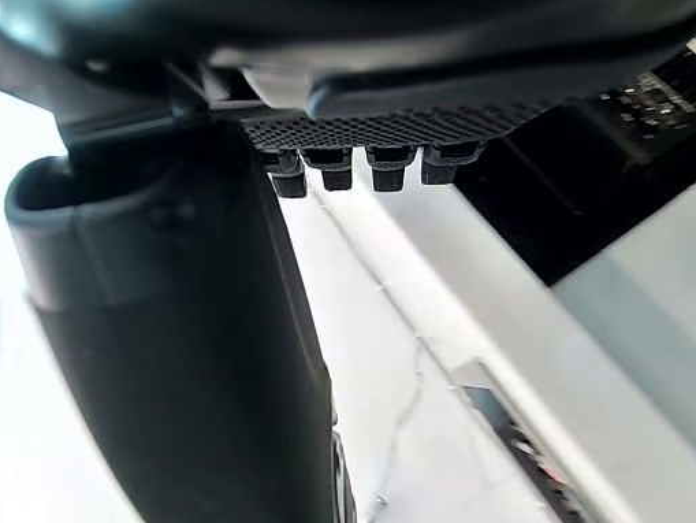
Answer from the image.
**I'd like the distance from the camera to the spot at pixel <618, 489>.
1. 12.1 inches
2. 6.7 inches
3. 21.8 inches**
2

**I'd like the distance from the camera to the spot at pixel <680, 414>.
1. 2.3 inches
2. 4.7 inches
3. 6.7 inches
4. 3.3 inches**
3

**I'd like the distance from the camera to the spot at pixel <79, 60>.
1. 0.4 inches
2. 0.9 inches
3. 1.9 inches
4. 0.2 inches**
3

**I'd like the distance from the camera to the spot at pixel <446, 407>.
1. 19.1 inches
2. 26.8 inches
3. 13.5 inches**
2

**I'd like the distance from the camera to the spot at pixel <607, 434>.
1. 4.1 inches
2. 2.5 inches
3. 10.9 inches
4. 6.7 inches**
4

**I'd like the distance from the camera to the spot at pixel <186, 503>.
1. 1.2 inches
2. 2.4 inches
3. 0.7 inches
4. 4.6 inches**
2

